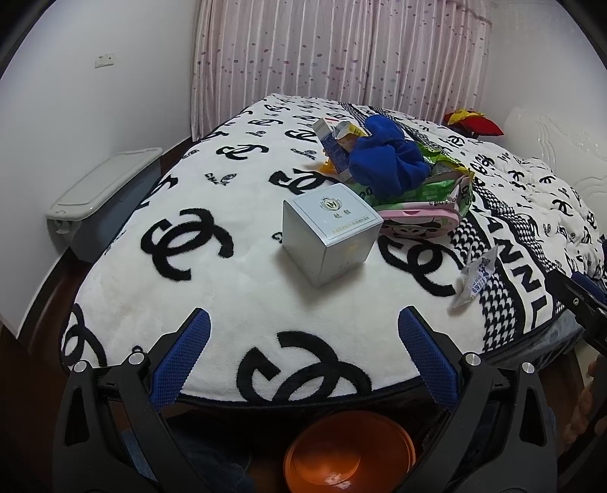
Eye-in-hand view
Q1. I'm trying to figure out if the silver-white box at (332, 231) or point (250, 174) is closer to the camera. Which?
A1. The silver-white box at (332, 231).

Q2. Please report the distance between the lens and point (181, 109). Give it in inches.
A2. 67.7 in.

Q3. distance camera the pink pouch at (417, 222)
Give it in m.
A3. 0.239 m.

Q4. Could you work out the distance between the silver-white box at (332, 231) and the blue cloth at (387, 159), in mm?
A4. 120 mm.

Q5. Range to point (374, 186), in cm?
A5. 25.0 cm.

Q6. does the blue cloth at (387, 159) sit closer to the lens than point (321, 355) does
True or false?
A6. False.

